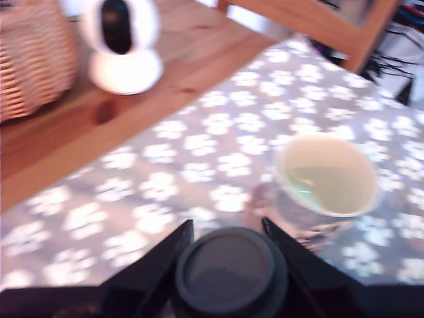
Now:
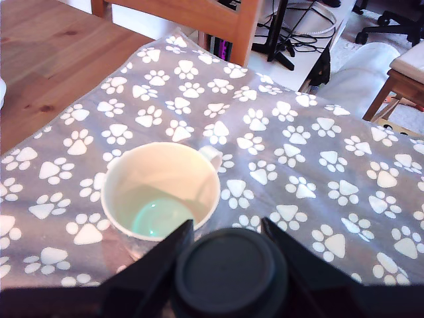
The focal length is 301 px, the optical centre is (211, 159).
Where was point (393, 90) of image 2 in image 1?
out of view
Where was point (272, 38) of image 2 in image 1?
hidden
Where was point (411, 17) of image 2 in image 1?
out of view
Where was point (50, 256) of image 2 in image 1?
[200, 214]
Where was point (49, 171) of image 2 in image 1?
[193, 144]
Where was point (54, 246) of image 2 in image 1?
[203, 207]
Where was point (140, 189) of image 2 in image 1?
[285, 172]
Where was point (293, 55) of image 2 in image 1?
[378, 76]
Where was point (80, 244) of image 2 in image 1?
[221, 210]
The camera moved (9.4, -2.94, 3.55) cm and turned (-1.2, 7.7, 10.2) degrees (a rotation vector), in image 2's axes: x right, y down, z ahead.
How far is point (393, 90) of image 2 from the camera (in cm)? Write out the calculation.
Same point in image 1: out of view, so can't triangulate
Depth ≈ 95.3 cm
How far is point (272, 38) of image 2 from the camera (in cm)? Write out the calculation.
Same point in image 1: hidden, so can't triangulate
Depth ≈ 100.2 cm
